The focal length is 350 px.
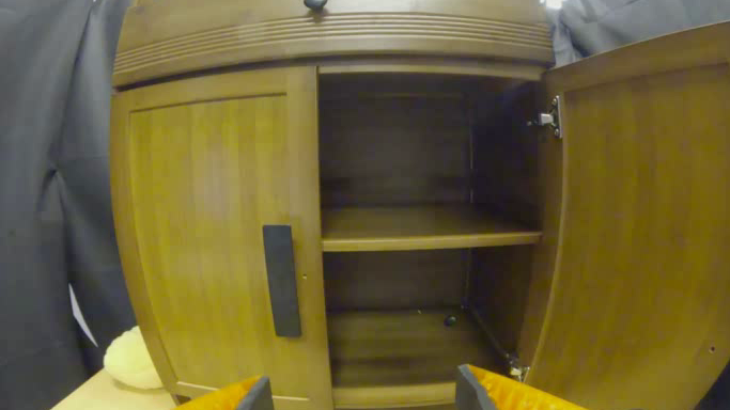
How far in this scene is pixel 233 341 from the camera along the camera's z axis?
425 millimetres

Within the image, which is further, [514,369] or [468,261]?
[468,261]

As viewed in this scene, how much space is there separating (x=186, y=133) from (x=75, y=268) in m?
0.964

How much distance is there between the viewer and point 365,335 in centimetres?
65.0

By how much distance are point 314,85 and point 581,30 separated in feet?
3.906

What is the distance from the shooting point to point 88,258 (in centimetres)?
86.5

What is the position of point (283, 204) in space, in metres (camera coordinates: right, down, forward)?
(-0.096, -0.001, 0.395)

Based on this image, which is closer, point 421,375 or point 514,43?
point 514,43

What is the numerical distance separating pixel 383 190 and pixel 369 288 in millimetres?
275

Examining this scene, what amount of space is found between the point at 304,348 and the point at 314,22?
1.576ft

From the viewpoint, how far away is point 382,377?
49.9 cm

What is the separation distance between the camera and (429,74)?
0.384 meters

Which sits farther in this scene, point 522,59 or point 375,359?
point 375,359

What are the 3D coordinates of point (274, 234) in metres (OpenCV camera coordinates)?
(-0.102, 0.037, 0.372)

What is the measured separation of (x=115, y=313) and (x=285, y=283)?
3.278ft

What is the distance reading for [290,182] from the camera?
0.391m

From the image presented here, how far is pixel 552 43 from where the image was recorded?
1.101ft

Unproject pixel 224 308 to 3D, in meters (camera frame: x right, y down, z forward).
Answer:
(-0.189, 0.159, 0.416)

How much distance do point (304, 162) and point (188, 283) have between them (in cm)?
24.6

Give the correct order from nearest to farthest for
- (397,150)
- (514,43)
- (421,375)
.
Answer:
(514,43)
(421,375)
(397,150)

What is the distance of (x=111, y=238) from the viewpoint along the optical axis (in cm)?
90.3

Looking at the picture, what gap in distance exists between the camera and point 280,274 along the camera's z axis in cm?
37.7

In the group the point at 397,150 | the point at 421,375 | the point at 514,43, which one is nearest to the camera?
the point at 514,43
